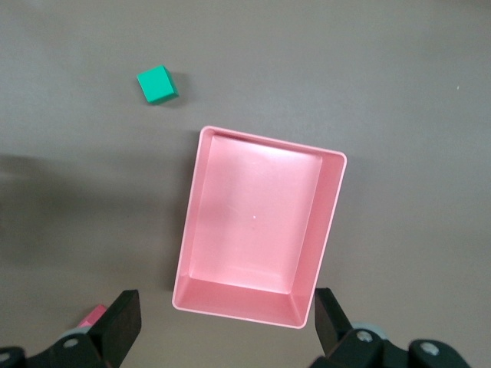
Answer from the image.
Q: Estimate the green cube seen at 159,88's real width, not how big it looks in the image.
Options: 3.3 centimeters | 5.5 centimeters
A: 5.5 centimeters
